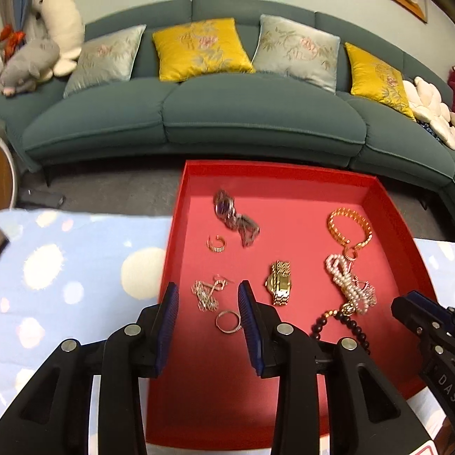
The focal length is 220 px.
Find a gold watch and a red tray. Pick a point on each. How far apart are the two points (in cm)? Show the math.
Gold watch: pixel (279, 282), depth ≈ 17.1 cm
Red tray: pixel (277, 167), depth ≈ 21.5 cm
Difference across the image ≈ 11.2 cm
Depth difference = 21.5 − 17.1 = 4.4 cm
Straight-line distance = √(difference across the image² + depth difference²) = √(11.2² + 4.4²) = 12.0 cm
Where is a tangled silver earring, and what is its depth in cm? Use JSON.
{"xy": [208, 293], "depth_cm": 17.4}
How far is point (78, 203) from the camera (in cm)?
83.0
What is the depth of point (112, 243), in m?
0.21
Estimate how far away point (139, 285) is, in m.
0.18
